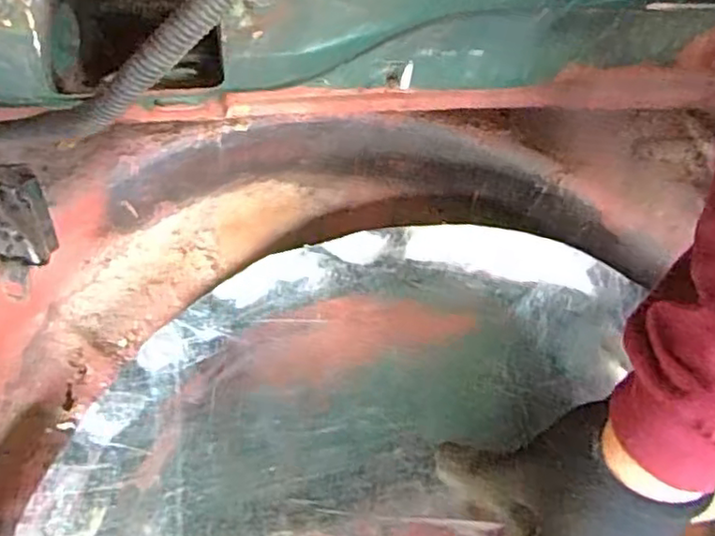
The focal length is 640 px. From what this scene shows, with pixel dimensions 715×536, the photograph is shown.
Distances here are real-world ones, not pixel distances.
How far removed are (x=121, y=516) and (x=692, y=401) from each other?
37.5 cm

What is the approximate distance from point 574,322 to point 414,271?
0.130 metres

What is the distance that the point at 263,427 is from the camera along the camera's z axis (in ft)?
1.581

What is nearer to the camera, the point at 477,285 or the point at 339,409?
the point at 339,409

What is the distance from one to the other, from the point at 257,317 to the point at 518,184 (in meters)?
0.249

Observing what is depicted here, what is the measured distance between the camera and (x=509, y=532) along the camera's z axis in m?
0.420

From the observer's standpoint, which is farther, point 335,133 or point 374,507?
point 335,133

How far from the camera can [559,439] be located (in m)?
0.390

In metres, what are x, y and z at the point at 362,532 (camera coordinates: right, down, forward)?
(0.001, 0.166, 0.426)

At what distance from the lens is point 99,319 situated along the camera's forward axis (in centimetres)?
56.1

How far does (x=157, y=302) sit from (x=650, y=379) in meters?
0.410

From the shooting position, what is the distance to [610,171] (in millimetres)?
535

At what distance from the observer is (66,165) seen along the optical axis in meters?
0.466

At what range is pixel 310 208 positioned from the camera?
2.019 feet

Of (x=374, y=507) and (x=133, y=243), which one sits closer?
(x=374, y=507)

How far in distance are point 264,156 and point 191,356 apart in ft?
0.598

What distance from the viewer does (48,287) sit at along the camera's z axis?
513 millimetres

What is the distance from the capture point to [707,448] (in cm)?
31.5

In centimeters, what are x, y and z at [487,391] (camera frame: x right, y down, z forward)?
(9.2, 8.7, 48.3)

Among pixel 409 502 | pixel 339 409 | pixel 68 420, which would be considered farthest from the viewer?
pixel 68 420

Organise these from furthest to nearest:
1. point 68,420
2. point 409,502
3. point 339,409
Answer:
point 68,420, point 339,409, point 409,502

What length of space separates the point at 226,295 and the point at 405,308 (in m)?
0.152

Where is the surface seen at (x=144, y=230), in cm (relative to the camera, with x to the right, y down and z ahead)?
(-19.4, -3.5, 56.8)
